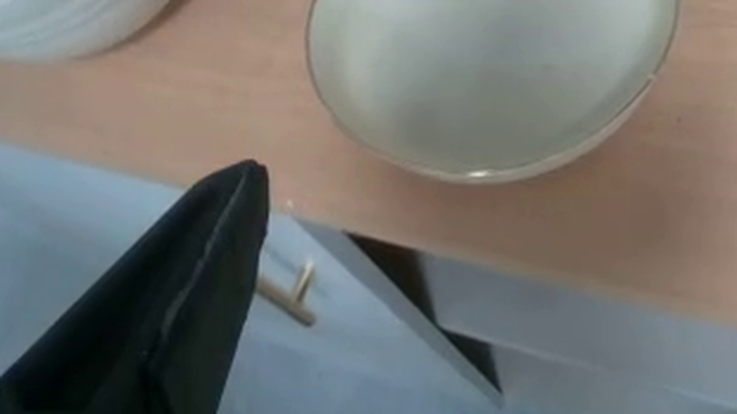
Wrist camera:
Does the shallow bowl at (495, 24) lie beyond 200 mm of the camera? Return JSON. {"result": true}
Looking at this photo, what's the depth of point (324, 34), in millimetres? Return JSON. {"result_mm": 313}
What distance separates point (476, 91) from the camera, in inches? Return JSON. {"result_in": 11.9}
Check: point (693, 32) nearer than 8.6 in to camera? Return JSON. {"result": false}
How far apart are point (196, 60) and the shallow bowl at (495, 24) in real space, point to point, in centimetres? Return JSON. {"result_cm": 13.0}
